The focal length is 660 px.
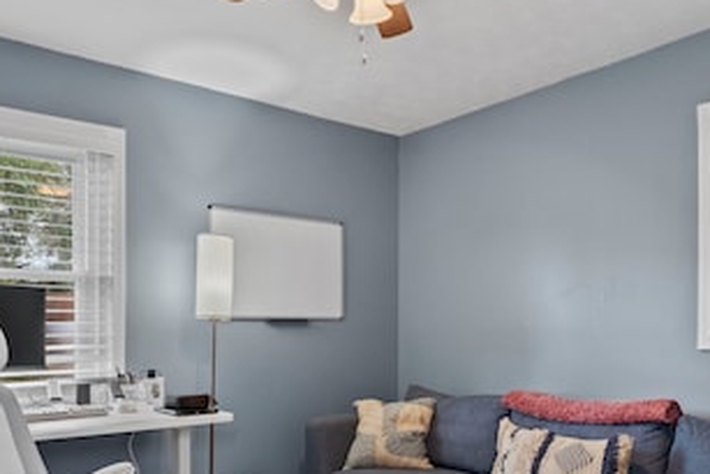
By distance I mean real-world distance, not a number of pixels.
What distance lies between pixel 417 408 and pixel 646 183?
167 centimetres

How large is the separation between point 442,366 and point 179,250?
182 centimetres

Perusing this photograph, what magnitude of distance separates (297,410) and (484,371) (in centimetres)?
117

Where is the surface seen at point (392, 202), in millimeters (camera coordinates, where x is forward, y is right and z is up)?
(4642, 256, 218)

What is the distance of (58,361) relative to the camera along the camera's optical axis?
3165 mm

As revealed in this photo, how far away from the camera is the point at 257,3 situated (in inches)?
111

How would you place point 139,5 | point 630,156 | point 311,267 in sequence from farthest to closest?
point 311,267
point 630,156
point 139,5

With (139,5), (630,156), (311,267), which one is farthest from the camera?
(311,267)

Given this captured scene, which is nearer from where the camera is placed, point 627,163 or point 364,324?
point 627,163

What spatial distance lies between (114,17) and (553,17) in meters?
1.89

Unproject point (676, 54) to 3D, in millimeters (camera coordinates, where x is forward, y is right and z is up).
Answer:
(3213, 1499, 831)

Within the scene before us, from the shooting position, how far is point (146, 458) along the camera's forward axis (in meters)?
3.31

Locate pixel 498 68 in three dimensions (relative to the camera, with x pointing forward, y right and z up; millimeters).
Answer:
(3515, 735, 845)

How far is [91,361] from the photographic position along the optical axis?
3.25 metres

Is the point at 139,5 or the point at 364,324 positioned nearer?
the point at 139,5

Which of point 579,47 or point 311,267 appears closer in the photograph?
point 579,47

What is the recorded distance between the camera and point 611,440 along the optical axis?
2.75 meters

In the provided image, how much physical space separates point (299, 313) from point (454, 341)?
100 centimetres

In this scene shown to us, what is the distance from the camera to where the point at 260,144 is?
13.1 ft

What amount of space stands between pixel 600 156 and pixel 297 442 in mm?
2375

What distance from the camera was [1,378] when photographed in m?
2.96

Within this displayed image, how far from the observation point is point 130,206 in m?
3.45

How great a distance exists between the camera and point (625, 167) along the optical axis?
3.36 meters
